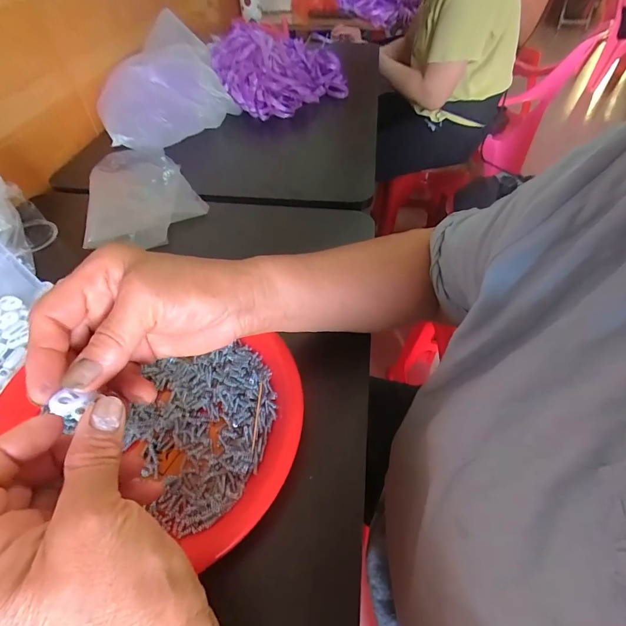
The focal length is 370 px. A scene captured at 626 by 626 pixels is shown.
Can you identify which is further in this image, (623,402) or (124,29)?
(124,29)

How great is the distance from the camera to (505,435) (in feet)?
0.715

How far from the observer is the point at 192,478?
26.7 centimetres

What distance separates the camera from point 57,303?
19.9cm

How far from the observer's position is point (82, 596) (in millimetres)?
136

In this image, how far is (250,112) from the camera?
68.2 centimetres

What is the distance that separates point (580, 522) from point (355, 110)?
32.12 inches

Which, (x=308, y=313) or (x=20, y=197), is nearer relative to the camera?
(x=308, y=313)

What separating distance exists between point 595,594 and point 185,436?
9.98 inches

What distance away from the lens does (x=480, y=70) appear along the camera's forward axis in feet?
3.151

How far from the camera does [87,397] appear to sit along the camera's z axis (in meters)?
0.195

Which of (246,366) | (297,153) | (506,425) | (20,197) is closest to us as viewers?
(506,425)

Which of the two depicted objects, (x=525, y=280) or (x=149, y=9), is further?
(x=149, y=9)

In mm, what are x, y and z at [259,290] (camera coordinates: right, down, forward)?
(-36, -15, 248)

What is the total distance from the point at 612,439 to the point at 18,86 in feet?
2.635

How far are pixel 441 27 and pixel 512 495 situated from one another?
118.1 cm

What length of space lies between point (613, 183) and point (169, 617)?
29.0 cm

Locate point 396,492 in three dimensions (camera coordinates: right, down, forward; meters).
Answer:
(0.080, 0.172, 0.349)

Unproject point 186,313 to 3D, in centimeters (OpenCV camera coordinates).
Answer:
(-7.4, 0.1, 21.3)

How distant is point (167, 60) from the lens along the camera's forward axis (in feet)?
1.999

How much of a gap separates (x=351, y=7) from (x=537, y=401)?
5.296 feet

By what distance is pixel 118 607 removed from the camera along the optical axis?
0.460ft

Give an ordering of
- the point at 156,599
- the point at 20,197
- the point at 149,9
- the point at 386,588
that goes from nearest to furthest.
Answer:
1. the point at 156,599
2. the point at 386,588
3. the point at 20,197
4. the point at 149,9
